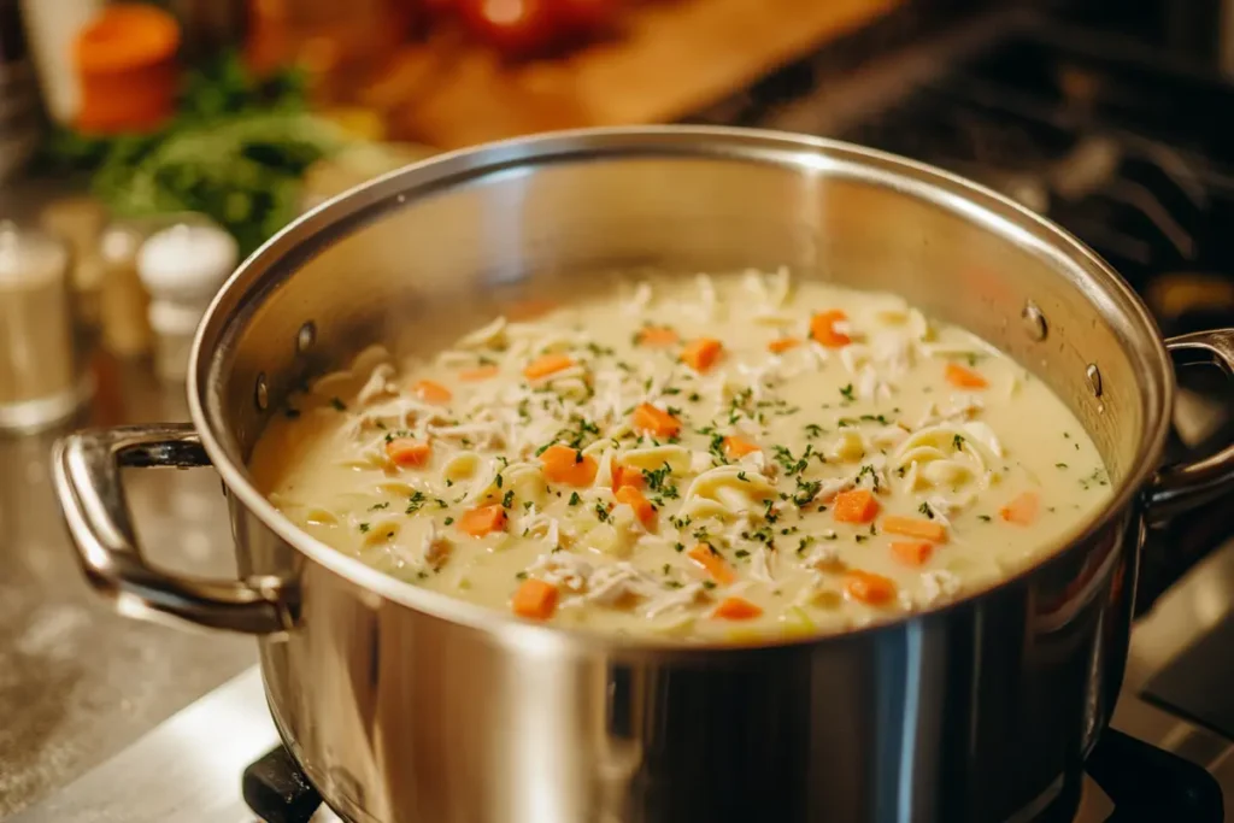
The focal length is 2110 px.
Comparing how far the salt shaker @ 182,287 and the pot handle @ 118,539 are from the camera, the farther is the salt shaker.
